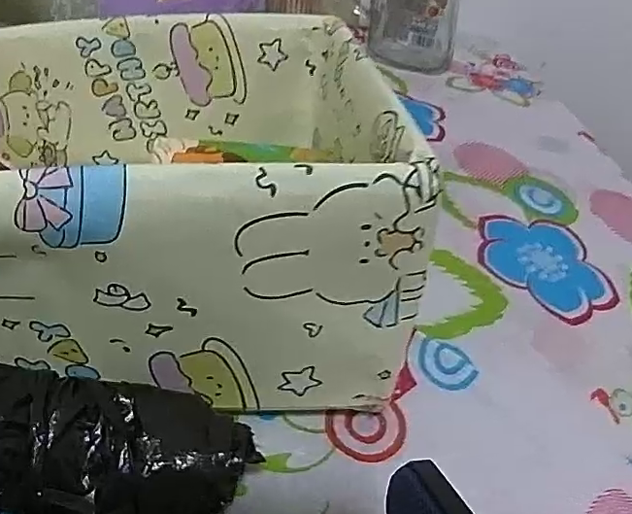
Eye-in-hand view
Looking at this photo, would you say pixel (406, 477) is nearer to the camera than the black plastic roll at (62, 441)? yes
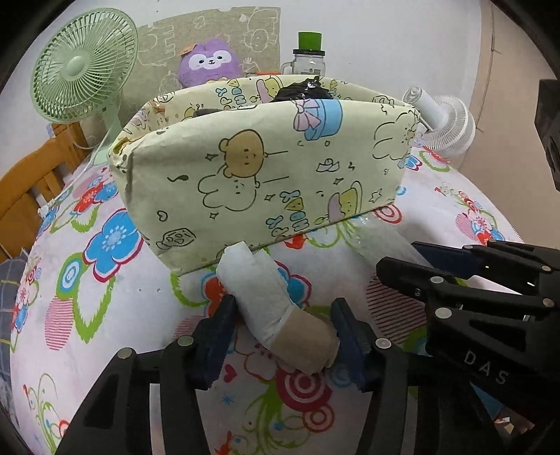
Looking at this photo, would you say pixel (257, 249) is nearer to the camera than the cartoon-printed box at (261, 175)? no
